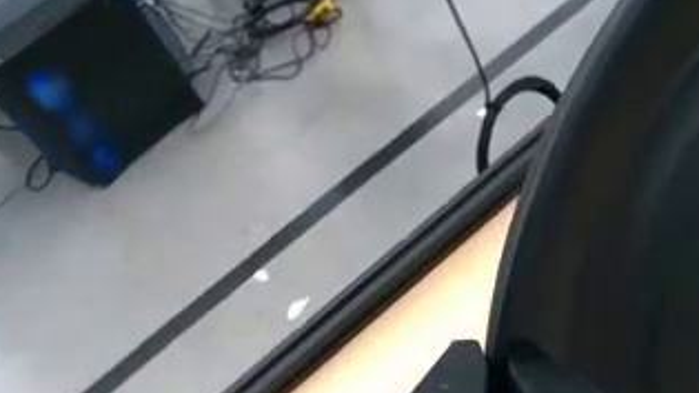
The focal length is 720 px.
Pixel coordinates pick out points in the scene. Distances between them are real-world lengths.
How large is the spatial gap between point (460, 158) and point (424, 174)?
111 millimetres

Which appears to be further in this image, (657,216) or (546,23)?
(546,23)

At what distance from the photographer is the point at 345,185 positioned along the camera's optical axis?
85.26 inches

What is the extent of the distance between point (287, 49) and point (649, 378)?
286.2cm

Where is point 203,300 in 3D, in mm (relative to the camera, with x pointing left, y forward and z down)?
(404, 2037, 293)

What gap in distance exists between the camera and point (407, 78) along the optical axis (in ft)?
8.05

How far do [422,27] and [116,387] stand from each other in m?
1.59

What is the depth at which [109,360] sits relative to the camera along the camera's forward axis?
2.02m

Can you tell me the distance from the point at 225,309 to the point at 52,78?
1.03m

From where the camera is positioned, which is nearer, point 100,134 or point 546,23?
point 546,23

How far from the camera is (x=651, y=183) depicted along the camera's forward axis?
0.12 metres

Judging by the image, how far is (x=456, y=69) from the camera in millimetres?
2390

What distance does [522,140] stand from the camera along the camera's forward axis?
48.7 centimetres

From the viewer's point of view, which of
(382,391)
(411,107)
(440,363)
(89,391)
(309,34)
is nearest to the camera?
(440,363)

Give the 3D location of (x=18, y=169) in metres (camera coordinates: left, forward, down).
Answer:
(1.318, 3.031, -0.101)

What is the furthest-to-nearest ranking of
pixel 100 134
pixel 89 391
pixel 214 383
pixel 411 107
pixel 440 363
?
1. pixel 100 134
2. pixel 411 107
3. pixel 89 391
4. pixel 214 383
5. pixel 440 363

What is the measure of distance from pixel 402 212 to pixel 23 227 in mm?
1516

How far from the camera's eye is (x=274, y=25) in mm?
3008

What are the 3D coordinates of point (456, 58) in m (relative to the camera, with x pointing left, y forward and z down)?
(-0.362, 2.432, -0.459)

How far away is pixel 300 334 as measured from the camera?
0.44 metres

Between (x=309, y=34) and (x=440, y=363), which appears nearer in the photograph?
(x=440, y=363)

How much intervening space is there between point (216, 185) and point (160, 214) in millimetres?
206

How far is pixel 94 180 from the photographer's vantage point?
8.805ft
